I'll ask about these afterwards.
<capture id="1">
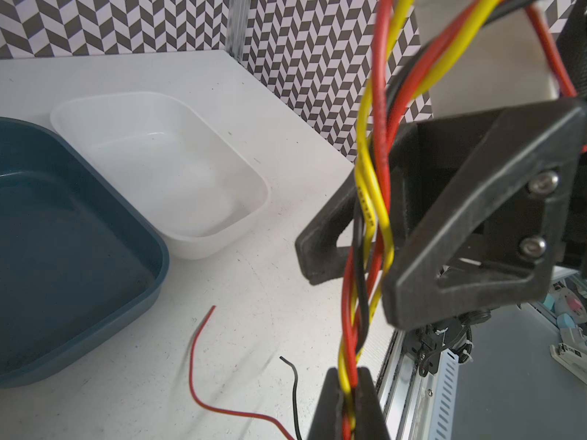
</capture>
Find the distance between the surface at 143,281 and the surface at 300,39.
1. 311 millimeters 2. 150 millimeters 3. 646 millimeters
3.
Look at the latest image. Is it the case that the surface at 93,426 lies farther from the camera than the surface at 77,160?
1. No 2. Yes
1.
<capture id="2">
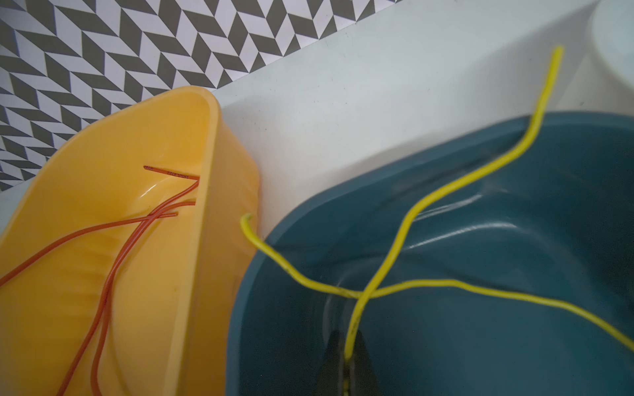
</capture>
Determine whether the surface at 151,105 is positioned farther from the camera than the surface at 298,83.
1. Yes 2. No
2.
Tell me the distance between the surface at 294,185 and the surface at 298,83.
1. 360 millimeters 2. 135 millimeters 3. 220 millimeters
2.
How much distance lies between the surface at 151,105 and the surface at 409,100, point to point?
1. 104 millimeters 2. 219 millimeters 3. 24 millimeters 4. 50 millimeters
2.
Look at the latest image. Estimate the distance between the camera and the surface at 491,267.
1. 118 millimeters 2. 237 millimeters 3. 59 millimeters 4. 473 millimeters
1.
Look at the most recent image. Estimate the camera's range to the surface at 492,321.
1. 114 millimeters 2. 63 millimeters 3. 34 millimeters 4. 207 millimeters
1.
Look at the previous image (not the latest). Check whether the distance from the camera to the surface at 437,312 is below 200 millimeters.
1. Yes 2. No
1.
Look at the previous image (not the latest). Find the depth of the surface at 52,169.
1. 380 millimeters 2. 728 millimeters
1.
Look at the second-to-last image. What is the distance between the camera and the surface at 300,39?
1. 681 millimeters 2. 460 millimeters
1.
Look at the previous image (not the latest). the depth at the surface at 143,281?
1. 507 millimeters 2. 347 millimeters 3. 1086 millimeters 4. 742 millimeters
2.
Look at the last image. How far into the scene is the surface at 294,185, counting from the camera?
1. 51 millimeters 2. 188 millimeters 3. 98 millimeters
2.
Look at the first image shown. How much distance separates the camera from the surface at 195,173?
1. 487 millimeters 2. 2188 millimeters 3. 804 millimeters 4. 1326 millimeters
1.
